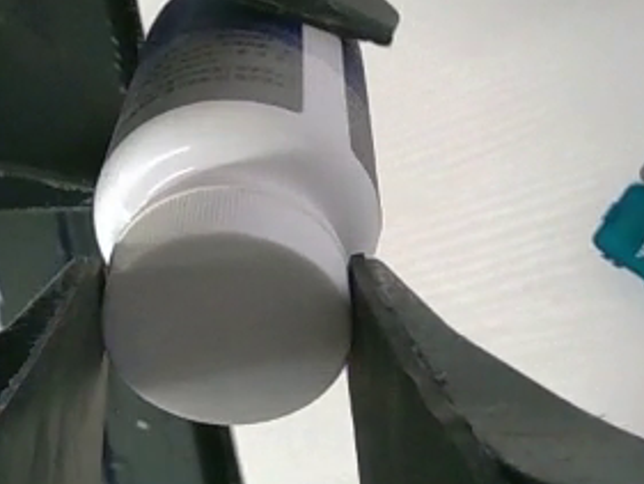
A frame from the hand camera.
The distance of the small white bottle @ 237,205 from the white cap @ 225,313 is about 16 mm.
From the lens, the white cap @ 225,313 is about 132 mm away.
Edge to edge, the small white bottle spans 47 mm.
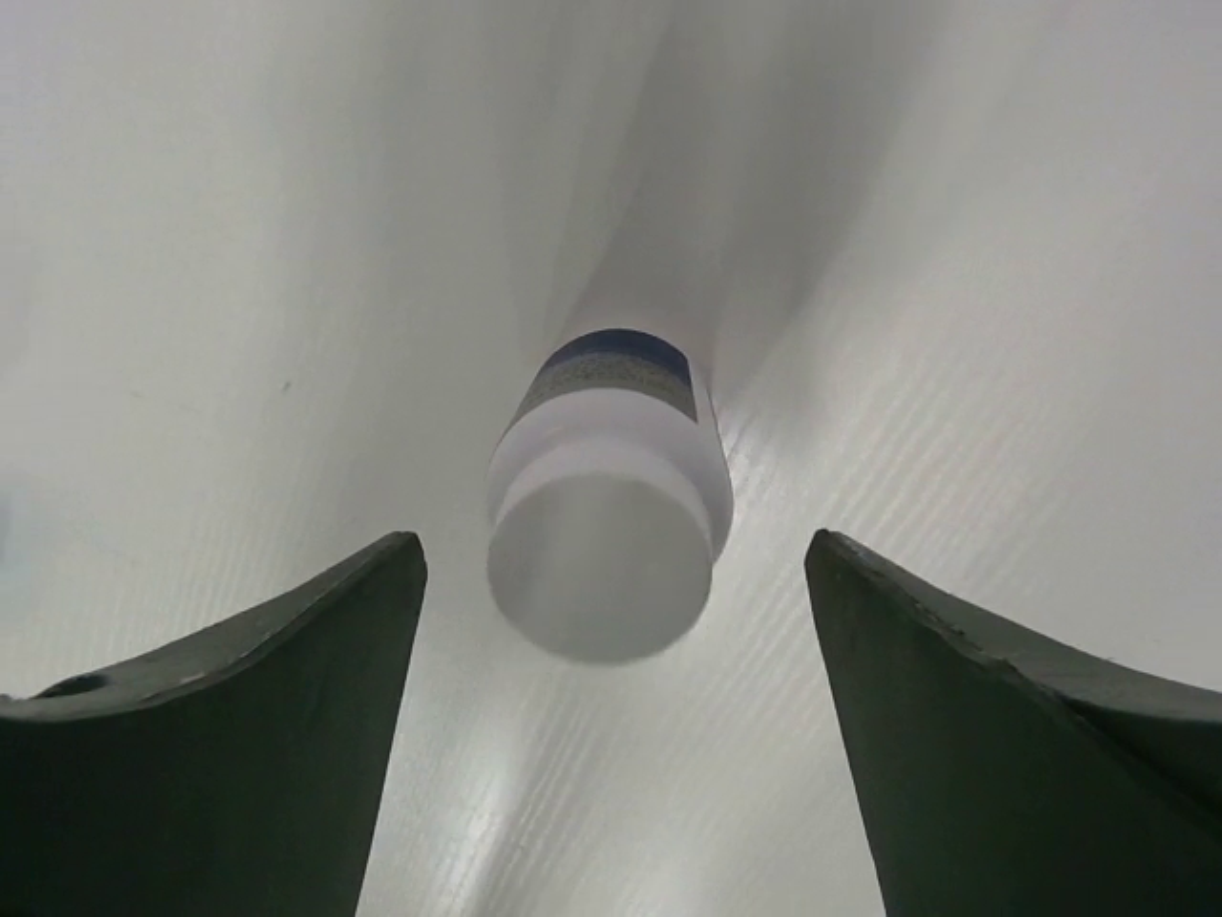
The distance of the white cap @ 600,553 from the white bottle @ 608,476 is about 13 mm.
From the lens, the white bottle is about 121 mm away.
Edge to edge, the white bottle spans 45 mm.
